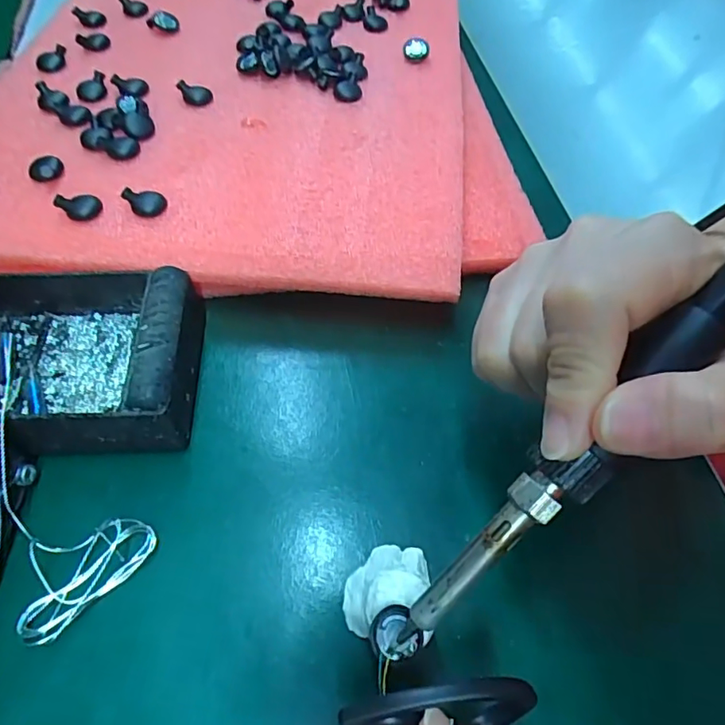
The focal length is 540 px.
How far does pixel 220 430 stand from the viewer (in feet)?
0.76

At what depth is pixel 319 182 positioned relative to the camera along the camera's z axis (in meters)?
0.26

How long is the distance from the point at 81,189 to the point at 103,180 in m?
0.01

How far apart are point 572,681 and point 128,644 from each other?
0.15 metres

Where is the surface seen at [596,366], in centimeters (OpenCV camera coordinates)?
(5.4, 0.1, 12.4)

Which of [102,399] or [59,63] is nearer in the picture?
[102,399]

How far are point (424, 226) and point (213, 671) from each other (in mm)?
199

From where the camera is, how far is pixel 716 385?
4.79 inches

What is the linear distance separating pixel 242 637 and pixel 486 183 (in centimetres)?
24.7

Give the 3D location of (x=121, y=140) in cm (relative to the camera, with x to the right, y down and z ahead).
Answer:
(-12.2, -11.2, 27.0)

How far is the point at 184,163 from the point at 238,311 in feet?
0.26

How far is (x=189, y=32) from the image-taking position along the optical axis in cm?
34.1

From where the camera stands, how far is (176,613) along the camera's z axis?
0.19 metres

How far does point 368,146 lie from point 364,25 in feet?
0.41

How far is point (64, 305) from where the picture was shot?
0.25 metres

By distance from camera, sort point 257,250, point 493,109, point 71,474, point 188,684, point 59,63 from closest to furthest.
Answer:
point 188,684 → point 71,474 → point 257,250 → point 59,63 → point 493,109

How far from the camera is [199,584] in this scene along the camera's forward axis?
0.20m

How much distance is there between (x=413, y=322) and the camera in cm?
26.0

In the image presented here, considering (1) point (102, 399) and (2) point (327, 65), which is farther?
(2) point (327, 65)

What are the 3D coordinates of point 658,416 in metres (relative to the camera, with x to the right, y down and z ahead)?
(0.067, 0.012, 0.122)

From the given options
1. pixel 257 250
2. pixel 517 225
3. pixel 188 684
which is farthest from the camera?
pixel 517 225

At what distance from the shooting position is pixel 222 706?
0.18 metres
